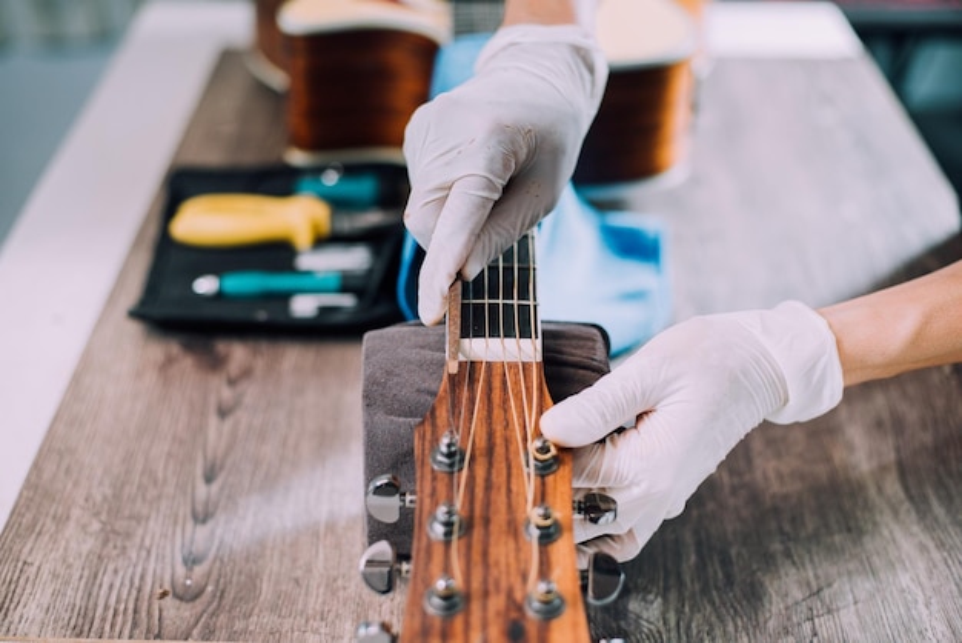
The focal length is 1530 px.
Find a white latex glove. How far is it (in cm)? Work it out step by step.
Pixel: (497, 151)
Edges: (420, 314), (573, 25)
Apparent size = sqrt((573 - 420)^2 + (314 - 25)^2) = 327 px
Actual size: about 18.2 cm
Depth = focal length * actual size / apparent size = 1530 * 18.2 / 327 = 85.2 cm
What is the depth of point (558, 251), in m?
0.93
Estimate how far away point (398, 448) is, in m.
0.77
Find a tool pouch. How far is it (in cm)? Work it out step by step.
Pixel: (274, 256)
Edges: (148, 274), (400, 246)
Apparent size = sqrt((400 - 148)^2 + (274 - 246)^2) = 254 px
Actual size: about 16.3 cm
Depth = focal length * actual size / apparent size = 1530 * 16.3 / 254 = 98.2 cm
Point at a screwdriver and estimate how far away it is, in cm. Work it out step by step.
Pixel: (272, 219)
Edges: (171, 219), (401, 219)
Apparent size = 401 - 171 = 230 px
Actual size: about 15.3 cm
Depth = focal length * actual size / apparent size = 1530 * 15.3 / 230 = 101.8 cm
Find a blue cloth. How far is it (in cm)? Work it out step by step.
Pixel: (573, 249)
Edges: (432, 93), (660, 329)
Apparent size = sqrt((660 - 432)^2 + (329 - 93)^2) = 328 px
Actual size: about 20.4 cm
Depth = focal length * actual size / apparent size = 1530 * 20.4 / 328 = 95.2 cm
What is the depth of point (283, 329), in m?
0.97
